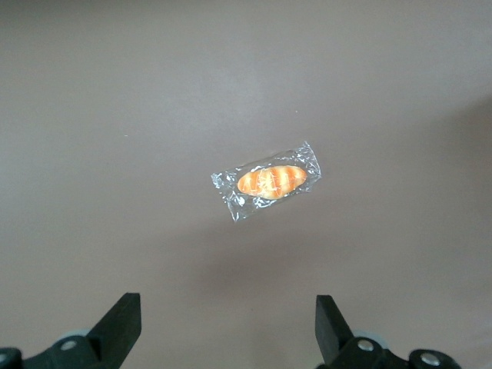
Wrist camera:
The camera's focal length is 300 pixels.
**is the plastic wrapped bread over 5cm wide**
yes

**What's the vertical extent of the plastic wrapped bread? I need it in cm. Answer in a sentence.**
The plastic wrapped bread stands 2.6cm high.

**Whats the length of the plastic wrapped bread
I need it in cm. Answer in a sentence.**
The overall length of the plastic wrapped bread works out to 20.1cm.

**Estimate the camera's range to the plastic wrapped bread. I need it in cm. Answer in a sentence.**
Relative to the camera, the plastic wrapped bread sits at a depth of 58.8cm.

